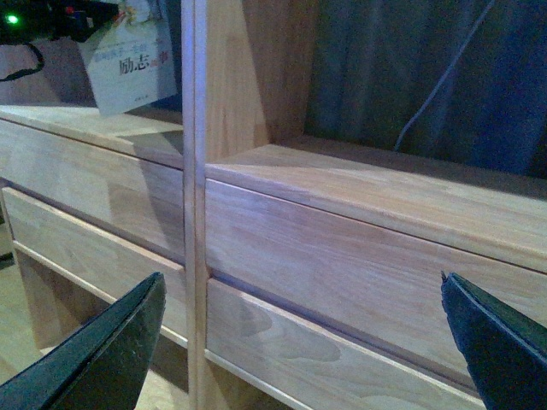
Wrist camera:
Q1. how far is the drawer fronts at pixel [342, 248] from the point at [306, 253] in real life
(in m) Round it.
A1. About 0.05 m.

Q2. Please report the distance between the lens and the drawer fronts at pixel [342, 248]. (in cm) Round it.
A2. Estimated at 38 cm.

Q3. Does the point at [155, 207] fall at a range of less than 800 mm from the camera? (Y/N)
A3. Y

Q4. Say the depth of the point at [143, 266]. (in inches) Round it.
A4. Its depth is about 23 in.

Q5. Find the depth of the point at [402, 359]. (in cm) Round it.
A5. Approximately 39 cm.

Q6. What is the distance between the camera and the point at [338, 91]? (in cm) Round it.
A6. It's roughly 70 cm from the lens.

